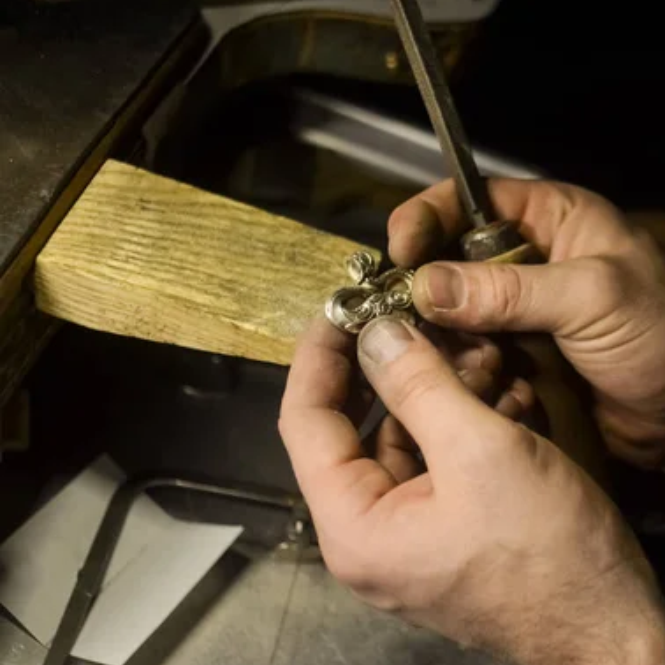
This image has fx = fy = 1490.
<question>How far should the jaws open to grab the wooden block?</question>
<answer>5.4 centimeters</answer>
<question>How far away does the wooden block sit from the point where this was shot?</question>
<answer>51.5 centimeters</answer>
